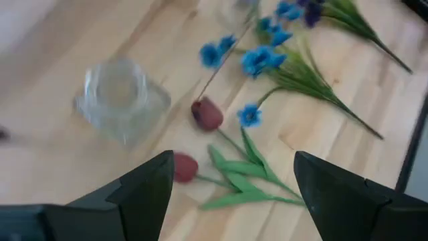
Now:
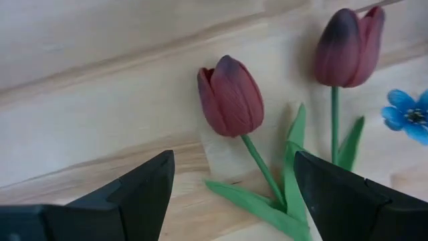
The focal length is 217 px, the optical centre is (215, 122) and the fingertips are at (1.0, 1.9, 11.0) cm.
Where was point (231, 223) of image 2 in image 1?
[225, 218]
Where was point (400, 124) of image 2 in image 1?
[248, 123]
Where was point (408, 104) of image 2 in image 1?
[245, 113]
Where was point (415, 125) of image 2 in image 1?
[252, 120]
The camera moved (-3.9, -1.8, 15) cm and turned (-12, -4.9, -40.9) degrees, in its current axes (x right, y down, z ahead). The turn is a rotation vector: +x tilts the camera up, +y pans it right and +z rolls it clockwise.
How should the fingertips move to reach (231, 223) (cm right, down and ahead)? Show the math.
Same point in image 1: (225, 218)
Lens distortion: small
Without the rotation = (225, 218) rotated by (12, 4.9, 40.9) degrees = (195, 161)
Parallax in y = 161 - 223 = -62 px
Pixels from centre = 161 - 122 = 39 px
Depth = (focal length * move down - pixels from centre * move ahead) / parallax = (217 * (-1.8) - 39 * 15) / (-62) = (-390.6 - 585) / (-62) = -975.6 / (-62) = 15.7 cm
Right of the camera = (x - centre x) * depth / focal length = (231 - 215) * 15.7 / 217 = 1.2 cm
Down from the camera = (y - centre y) * depth / focal length = (223 - 122) * 15.7 / 217 = 7.3 cm
Offset = (right, down, depth) - fingertips = (1.2, 7.3, 15.7) - (1.0, 1.9, 11.0) = (0.2, 5.4, 4.7) cm
If I closed now, would that point be between the fingertips? no
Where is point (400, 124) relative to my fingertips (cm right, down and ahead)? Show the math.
Same point in image 1: (248, 123)
Lens distortion: small
Without the rotation = (248, 123) rotated by (12, 4.9, 40.9) degrees = (273, 109)
Parallax in x = 273 - 400 = -127 px
Pixels from centre = 273 - 215 = 58 px
Depth = (focal length * move right - pixels from centre * move ahead) / parallax = (217 * (-3.9) - 58 * 15) / (-127) = (-846.3 - 870) / (-127) = -1716.3 / (-127) = 13.5 cm
Right of the camera ≈ 11.7 cm
Down from the camera ≈ 0.1 cm
Offset = (right, down, depth) - fingertips = (11.7, 0.1, 13.5) - (1.0, 1.9, 11.0) = (10.7, -1.8, 2.5) cm
If I closed now, would that point be between the fingertips? no
